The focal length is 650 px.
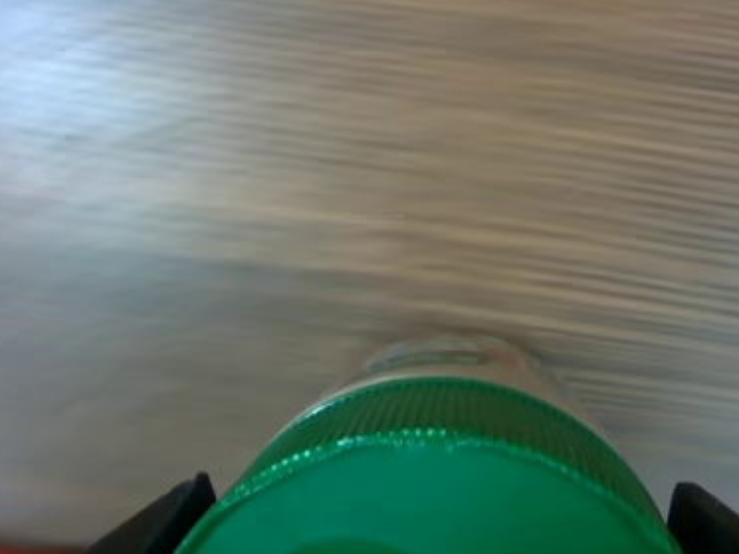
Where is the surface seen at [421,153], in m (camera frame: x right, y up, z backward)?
(0.012, 0.029, -0.148)

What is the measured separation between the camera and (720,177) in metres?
0.142

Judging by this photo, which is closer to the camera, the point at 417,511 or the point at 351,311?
the point at 417,511

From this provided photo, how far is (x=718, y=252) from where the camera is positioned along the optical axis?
14.4cm

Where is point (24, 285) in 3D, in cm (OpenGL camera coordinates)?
(-8.1, -0.2, -16.0)

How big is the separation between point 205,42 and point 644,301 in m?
0.118

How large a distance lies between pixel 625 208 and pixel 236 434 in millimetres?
107

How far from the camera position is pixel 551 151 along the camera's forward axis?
14.6 centimetres

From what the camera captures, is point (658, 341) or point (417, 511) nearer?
point (417, 511)

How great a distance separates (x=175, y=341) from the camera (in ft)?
0.520

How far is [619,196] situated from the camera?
14.5cm

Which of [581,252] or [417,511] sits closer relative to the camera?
[417,511]

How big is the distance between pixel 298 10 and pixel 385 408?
0.341 feet

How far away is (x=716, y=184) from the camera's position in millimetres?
142

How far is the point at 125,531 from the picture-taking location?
7.8 cm

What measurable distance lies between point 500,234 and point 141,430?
0.323 ft

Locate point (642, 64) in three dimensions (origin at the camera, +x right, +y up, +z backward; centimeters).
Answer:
(6.3, 4.9, -14.1)

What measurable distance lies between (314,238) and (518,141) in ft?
0.172

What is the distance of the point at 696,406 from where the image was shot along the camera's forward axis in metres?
0.148

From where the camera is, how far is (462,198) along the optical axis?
0.149 m

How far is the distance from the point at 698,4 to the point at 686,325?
74 mm
